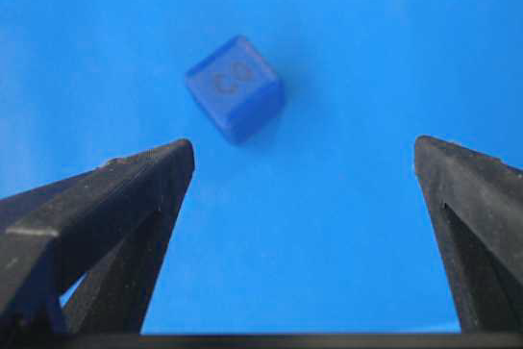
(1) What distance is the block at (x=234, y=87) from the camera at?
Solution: 33.6 centimeters.
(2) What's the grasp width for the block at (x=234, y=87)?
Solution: 4.3 centimeters.
